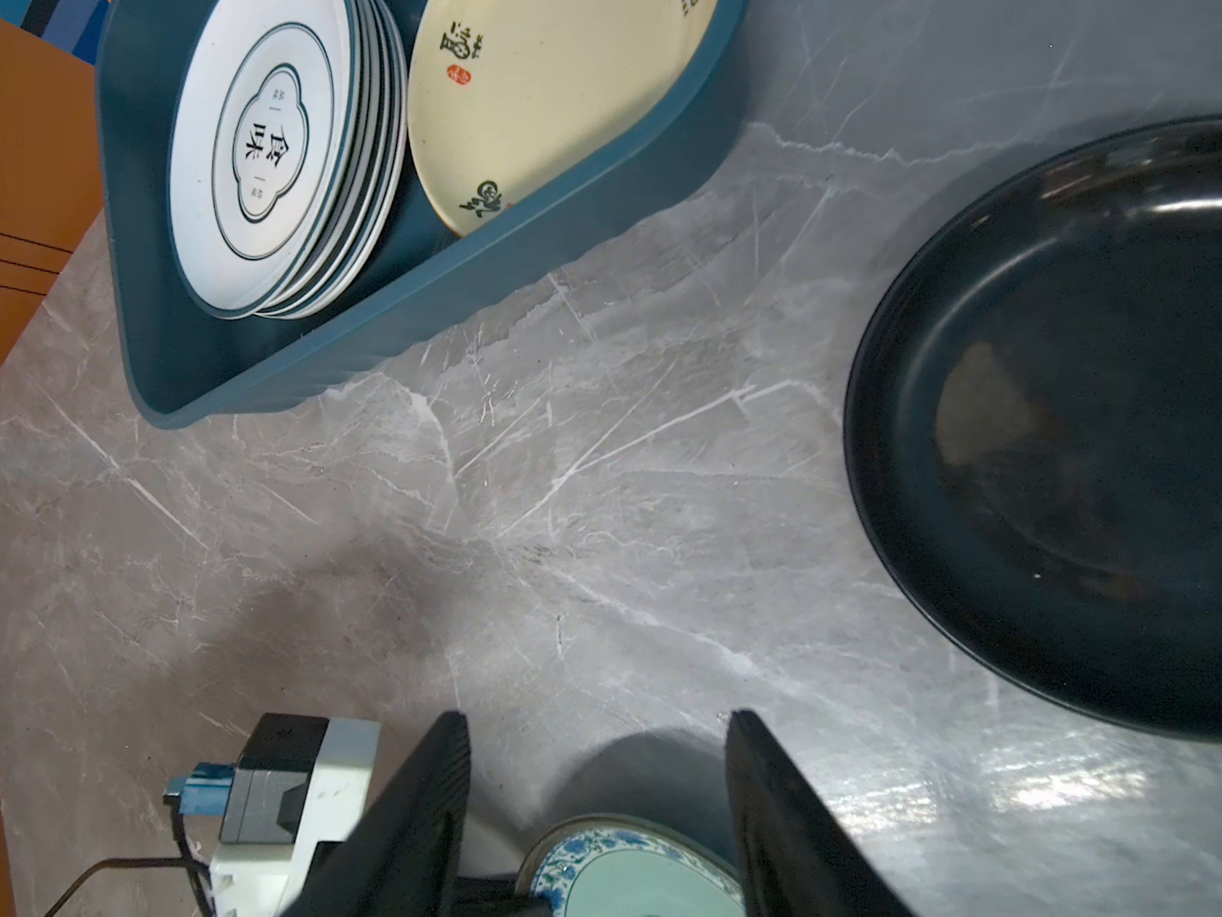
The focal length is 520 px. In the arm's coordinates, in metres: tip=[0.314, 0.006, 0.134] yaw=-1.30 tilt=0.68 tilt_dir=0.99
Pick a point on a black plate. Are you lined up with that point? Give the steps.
Black plate: at (1094, 434)
Where the gripper would land if it went straight down: (737, 588)
Gap right in the picture ≈ 0.105 m
Gap up in the picture ≈ 0.054 m
Picture right, in the arm's axes = (cos(yaw), sin(yaw)) = (cos(-1.30), sin(-1.30)) = (0.267, -0.964)
Picture up, in the arm's axes = (-sin(yaw), cos(yaw)) = (0.964, 0.267)
Move = gap right × picture right + gap up × picture up = 0.105 × (0.267, -0.964) + 0.054 × (0.964, 0.267) = (0.080, -0.087) m
Target = tip + move = (0.314, 0.006) + (0.080, -0.087) = (0.394, -0.081) m
Distance to move = √(0.080² + (-0.087)²) = 0.118 m
Lined up (within 0.02 m)? 0.118 ≥ 0.02, so no
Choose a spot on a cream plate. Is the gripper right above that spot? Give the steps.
Cream plate: at (534, 78)
Where the gripper would land if it went straight down: (737, 588)
Gap right in the picture ≈ -0.085 m
Gap up in the picture ≈ 0.209 m
Picture right, in the arm's axes = (cos(yaw), sin(yaw)) = (cos(-1.30), sin(-1.30)) = (0.267, -0.964)
Picture up, in the arm's axes = (-sin(yaw), cos(yaw)) = (0.964, 0.267)
Move = gap right × picture right + gap up × picture up = -0.085 × (0.267, -0.964) + 0.209 × (0.964, 0.267) = (0.179, 0.138) m
Target = tip + move = (0.314, 0.006) + (0.179, 0.138) = (0.493, 0.144) m
Distance to move = √(0.179² + 0.138²) = 0.226 m
Lined up (within 0.02 m)? 0.226 ≥ 0.02, so no
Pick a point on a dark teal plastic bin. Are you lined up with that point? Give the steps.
Dark teal plastic bin: at (203, 364)
Where the gripper would land if it went straight down: (737, 588)
Gap right in the picture ≈ -0.306 m
Gap up in the picture ≈ 0.102 m
Picture right, in the arm's axes = (cos(yaw), sin(yaw)) = (cos(-1.30), sin(-1.30)) = (0.267, -0.964)
Picture up, in the arm's axes = (-sin(yaw), cos(yaw)) = (0.964, 0.267)
Move = gap right × picture right + gap up × picture up = -0.306 × (0.267, -0.964) + 0.102 × (0.964, 0.267) = (0.017, 0.322) m
Target = tip + move = (0.314, 0.006) + (0.017, 0.322) = (0.331, 0.328) m
Distance to move = √(0.017² + 0.322²) = 0.322 m
Lined up (within 0.02 m)? 0.322 ≥ 0.02, so no
